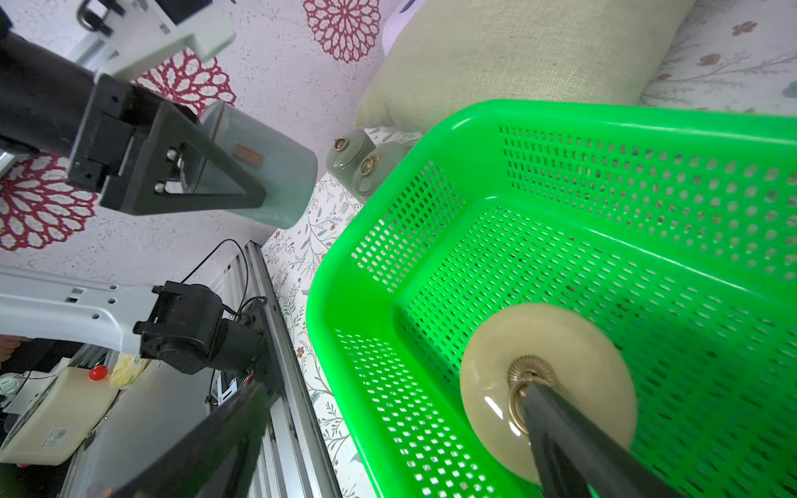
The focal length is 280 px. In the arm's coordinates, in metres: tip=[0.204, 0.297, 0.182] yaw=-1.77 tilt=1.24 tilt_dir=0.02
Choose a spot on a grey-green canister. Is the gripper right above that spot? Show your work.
Grey-green canister: at (284, 185)
Spot straight below the gripper: (474, 435)
Gap right in the picture: about -0.091 m
Gap up in the picture: about 0.150 m
Picture right, in the arm's axes = (cos(yaw), sin(yaw)) = (cos(-1.77), sin(-1.77)) = (-0.198, -0.980)
Picture up, in the arm's axes = (-sin(yaw), cos(yaw)) = (0.980, -0.198)
Move = gap right * picture right + gap up * picture up = -0.091 * (-0.198, -0.980) + 0.150 * (0.980, -0.198) = (0.165, 0.059) m
Goal = tip + move = (0.204, 0.297) + (0.165, 0.059) = (0.369, 0.356) m
Distance to move = sqrt(0.165^2 + 0.059^2) = 0.175 m
Lined up (within 0.02 m)? 0.175 >= 0.02, so no
